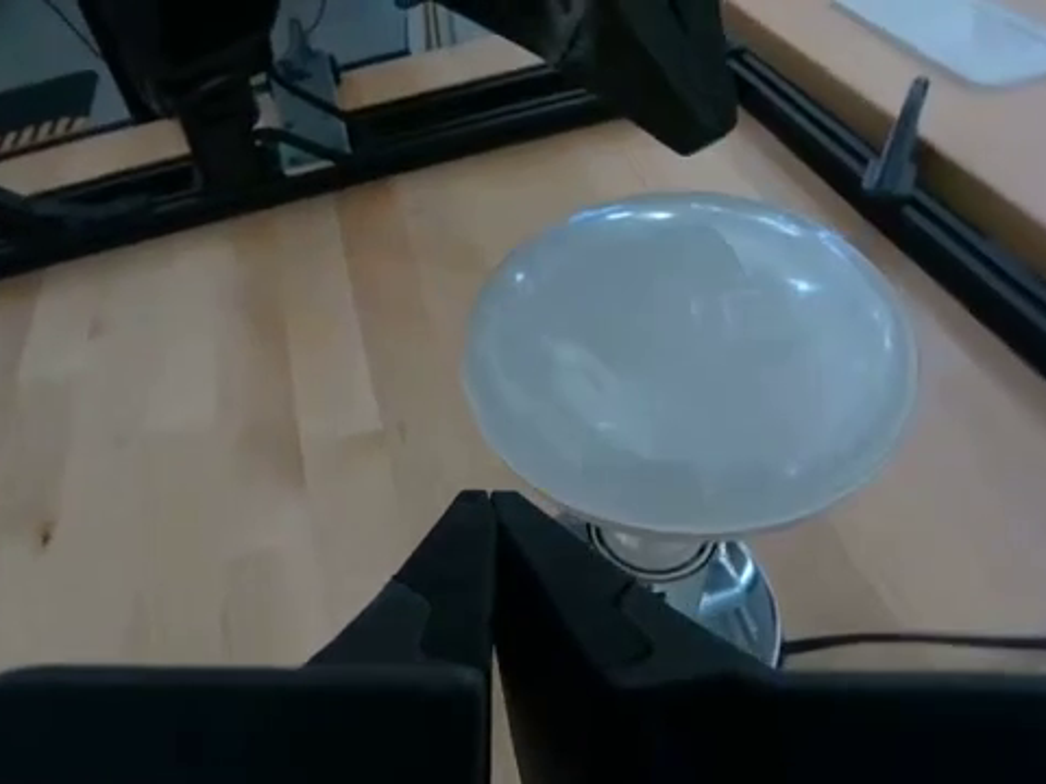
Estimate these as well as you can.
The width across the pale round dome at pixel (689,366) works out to 9.5 cm.
